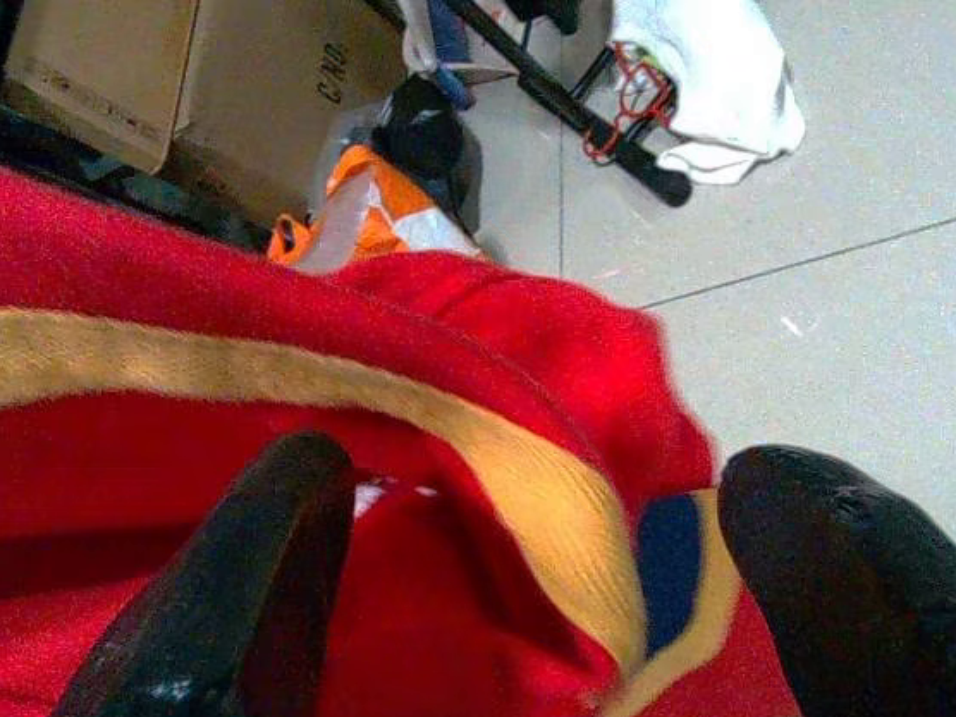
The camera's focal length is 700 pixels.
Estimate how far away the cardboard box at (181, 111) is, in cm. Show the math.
Real size: about 44.9 cm
Edge pixels: (21, 111), (346, 111)
Size in pixels = 346 - 21 = 325 px
Distance = focal length * real size / size in pixels = 700 * 44.9 / 325 = 96.7 cm
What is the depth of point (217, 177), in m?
1.008
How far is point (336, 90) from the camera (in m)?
1.114
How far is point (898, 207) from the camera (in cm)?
68.1
